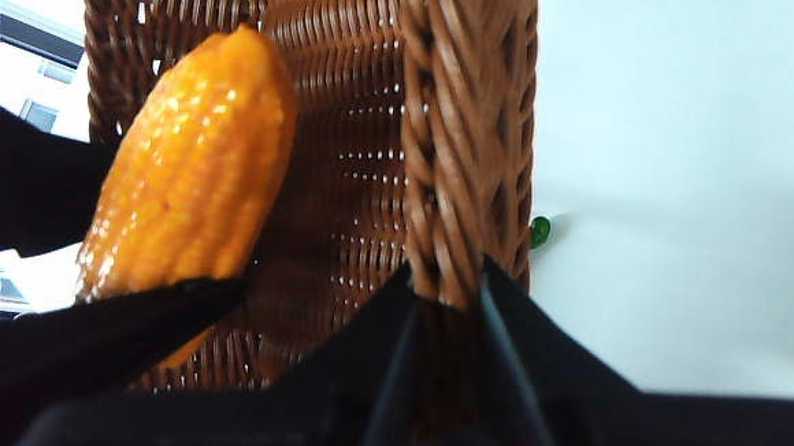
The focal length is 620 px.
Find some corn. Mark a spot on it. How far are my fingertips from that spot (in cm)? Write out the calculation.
Where the fingertips would meet: pixel (448, 273), depth: about 13.4 cm
Corn: pixel (193, 182), depth: about 17.8 cm
Forward = object depth - fingertip depth = 17.8 - 13.4 = 4.4 cm
Right of the fingertips: about -7.3 cm
Down from the fingertips: about -1.8 cm
Total distance = sqrt(forward^2 + right^2 + down^2) = sqrt(4.4^2 + (-7.3)^2 + (-1.8)^2) = 8.7 cm
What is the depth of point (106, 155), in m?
0.235
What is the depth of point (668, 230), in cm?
28.8
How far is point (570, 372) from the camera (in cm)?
8.5
